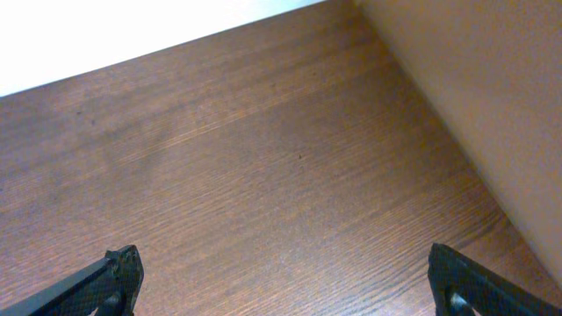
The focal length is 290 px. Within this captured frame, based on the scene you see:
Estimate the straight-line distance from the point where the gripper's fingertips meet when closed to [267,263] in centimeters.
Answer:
23.4

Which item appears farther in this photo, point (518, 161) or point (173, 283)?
point (518, 161)

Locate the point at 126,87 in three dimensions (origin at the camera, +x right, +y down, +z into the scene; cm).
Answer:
(-20.2, -9.2, 37.6)

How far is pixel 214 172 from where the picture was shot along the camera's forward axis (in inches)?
13.61

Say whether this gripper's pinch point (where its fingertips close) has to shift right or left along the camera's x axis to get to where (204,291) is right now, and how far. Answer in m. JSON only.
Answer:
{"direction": "left", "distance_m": 0.078}

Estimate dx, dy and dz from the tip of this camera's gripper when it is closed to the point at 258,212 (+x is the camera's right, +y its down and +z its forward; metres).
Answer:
(-0.023, 0.030, 0.238)

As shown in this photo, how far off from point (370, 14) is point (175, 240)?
0.44 m

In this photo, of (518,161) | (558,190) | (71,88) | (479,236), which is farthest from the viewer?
(71,88)

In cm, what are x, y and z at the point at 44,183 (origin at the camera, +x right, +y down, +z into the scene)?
(-26.9, 3.0, 32.4)

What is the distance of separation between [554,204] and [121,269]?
412 mm

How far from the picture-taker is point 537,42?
0.27 m

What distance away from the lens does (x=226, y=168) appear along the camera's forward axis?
13.75 inches

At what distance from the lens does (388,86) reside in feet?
1.36

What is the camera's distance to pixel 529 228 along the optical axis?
341 mm

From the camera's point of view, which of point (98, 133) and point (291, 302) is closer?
point (291, 302)

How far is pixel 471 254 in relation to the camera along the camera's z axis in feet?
1.10

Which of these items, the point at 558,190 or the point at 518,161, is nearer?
the point at 558,190

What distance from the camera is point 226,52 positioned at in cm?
41.1

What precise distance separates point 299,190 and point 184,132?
0.529 ft

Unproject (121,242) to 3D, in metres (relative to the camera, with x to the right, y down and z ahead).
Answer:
(-0.171, 0.094, 0.309)

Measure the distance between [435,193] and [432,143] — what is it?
0.07 m

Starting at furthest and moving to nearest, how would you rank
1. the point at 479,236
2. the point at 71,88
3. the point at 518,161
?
the point at 71,88, the point at 479,236, the point at 518,161

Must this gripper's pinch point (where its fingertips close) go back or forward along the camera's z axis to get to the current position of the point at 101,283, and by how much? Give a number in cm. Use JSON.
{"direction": "back", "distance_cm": 1.9}

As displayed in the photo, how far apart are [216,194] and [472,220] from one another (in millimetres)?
318

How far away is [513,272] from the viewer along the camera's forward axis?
1.095 feet

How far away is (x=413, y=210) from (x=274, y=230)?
174 mm

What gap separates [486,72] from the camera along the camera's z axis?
32.2cm
